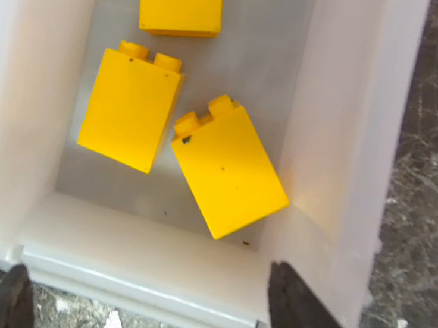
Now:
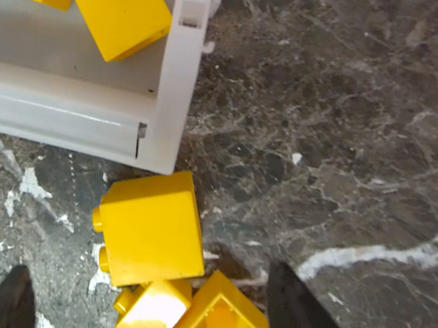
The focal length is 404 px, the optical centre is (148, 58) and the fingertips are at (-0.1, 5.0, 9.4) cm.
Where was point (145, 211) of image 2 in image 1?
out of view
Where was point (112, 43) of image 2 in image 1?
[222, 220]
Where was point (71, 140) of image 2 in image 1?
[174, 317]
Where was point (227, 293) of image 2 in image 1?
out of view
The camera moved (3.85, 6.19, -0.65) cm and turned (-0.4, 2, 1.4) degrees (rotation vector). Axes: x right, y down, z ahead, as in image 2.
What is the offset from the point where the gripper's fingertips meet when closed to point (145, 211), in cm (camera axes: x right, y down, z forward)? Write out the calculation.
Same point in image 1: out of view, so can't triangulate
Depth by eye ~ 16.2 cm
Right of the camera ~ -0.1 cm
Down from the camera ~ 5.8 cm
From the fingertips = (right, down, depth) - fingertips = (-0.1, 5.8, 16.2) - (-0.1, 5.0, 9.4) = (0.0, 0.8, 6.8) cm
Between the fingers? no
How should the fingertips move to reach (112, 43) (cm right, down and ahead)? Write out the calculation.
Same point in image 1: (222, 220)
Lens distortion: small
With the camera's turn undone = (222, 220) rotated by (0.4, -2, -1.4) degrees = (211, 214)
Disparity in y = 214 - 43 = 171 px
Pixels from centre = 214 - 58 = 156 px
Depth = (focal length * move down - pixels from centre * move ahead) / disparity = (404 * 6.19 - 156 * (-0.65)) / 171 = (2500.76 - (-101.4)) / 171 = 2602.16 / 171 = 15.2 cm
Right of the camera = (x - centre x) * depth / focal length = (112 - 148) * 15.2 / 404 = -1.4 cm
Down from the camera = (y - centre y) * depth / focal length = (43 - 58) * 15.2 / 404 = -0.6 cm
From the fingertips = (right, down, depth) - fingertips = (-1.4, -0.6, 15.2) - (-0.1, 5.0, 9.4) = (-1.3, -5.6, 5.8) cm
Between the fingers? no
